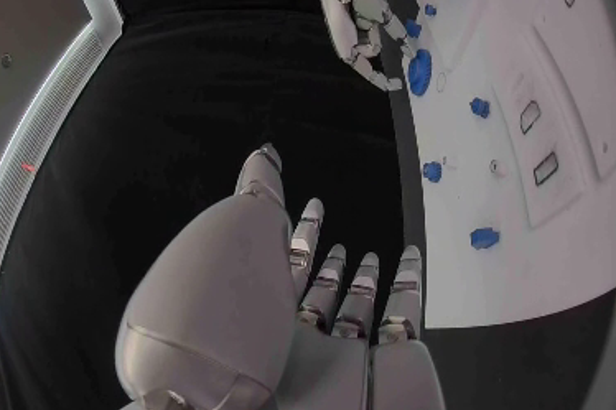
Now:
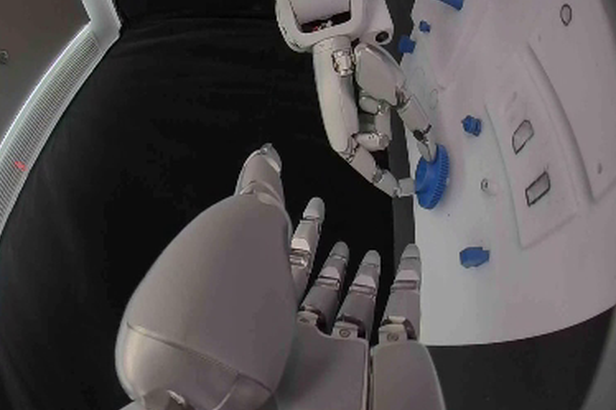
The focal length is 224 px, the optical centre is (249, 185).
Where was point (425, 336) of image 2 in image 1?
[436, 320]
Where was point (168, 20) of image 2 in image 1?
[170, 14]
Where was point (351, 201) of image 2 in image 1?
[359, 188]
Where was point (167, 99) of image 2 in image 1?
[171, 93]
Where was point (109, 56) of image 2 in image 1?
[112, 53]
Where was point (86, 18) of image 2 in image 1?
[88, 17]
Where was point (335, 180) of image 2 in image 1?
[342, 167]
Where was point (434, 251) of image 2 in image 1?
[443, 234]
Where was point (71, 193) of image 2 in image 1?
[79, 191]
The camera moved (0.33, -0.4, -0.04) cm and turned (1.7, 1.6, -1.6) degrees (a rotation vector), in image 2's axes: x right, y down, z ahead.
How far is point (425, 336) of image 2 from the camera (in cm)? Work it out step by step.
In image 1: (436, 320)
Lens distortion: too large to triangulate
Depth ≈ 19.0 cm
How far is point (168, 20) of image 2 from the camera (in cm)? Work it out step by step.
In image 1: (170, 14)
Lens distortion: too large to triangulate
Depth ≈ 89.7 cm
